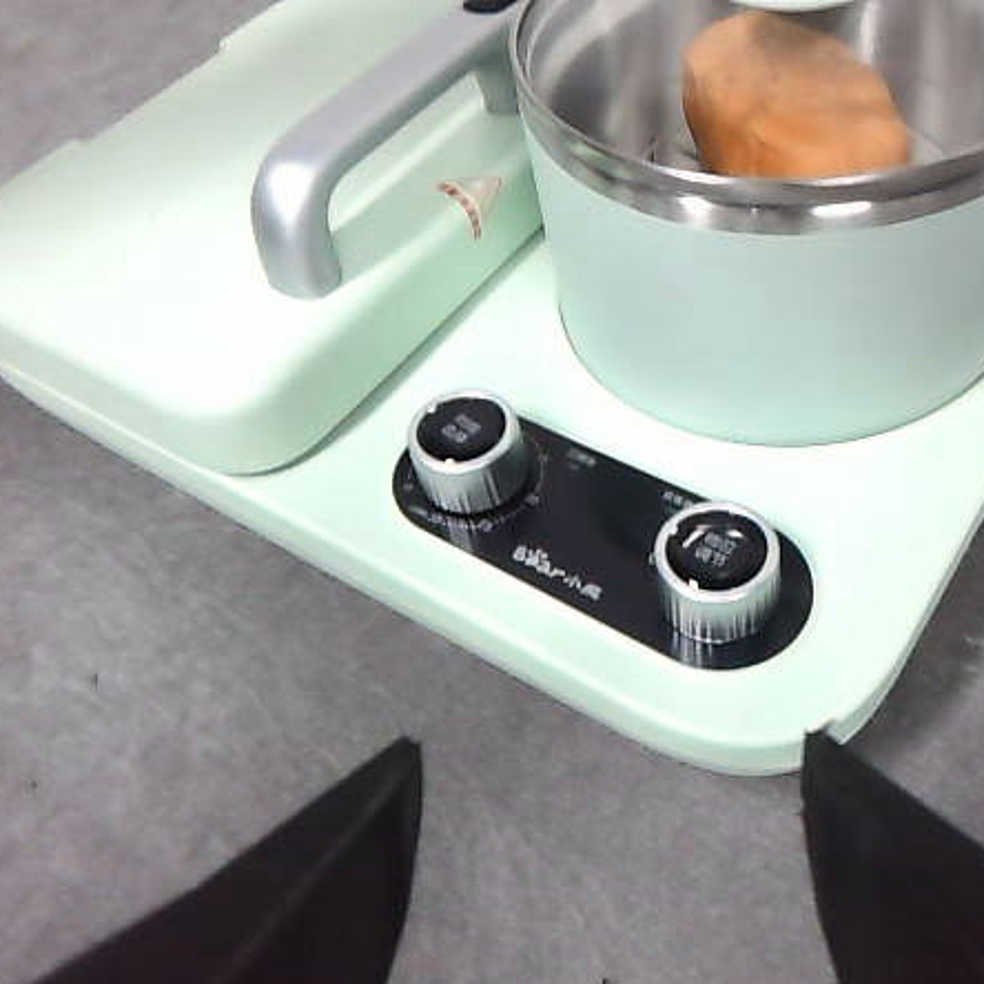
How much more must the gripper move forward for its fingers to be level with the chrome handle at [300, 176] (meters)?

0.208 m

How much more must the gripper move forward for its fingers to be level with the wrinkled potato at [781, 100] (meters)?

0.190 m

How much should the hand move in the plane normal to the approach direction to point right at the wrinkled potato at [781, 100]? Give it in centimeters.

4.7 cm to the right, 8.2 cm up

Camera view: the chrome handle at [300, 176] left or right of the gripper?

left

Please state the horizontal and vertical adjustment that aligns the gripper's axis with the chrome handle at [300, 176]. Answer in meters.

0.090 m to the left, 0.062 m up

